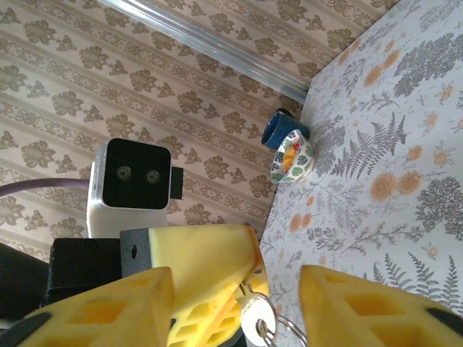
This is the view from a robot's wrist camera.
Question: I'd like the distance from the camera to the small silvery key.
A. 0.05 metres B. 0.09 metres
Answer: B

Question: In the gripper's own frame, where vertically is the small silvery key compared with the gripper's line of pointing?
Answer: Down 0.01 metres

